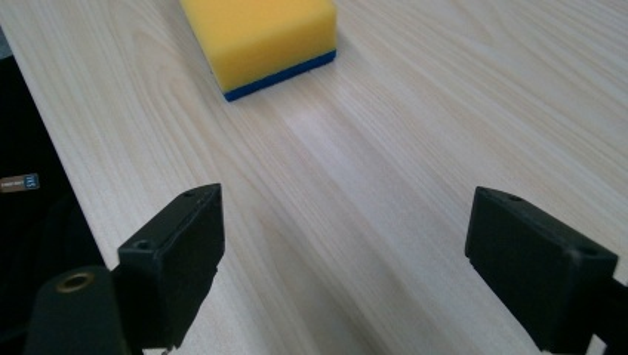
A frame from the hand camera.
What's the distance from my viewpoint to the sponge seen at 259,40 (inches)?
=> 6.1 in
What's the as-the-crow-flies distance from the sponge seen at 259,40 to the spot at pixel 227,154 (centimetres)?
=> 5.9 cm
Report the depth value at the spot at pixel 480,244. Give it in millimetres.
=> 88 mm
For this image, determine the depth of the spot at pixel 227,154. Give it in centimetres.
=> 16.6 cm
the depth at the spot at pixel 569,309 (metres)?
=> 0.063 m
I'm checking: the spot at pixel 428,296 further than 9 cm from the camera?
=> yes
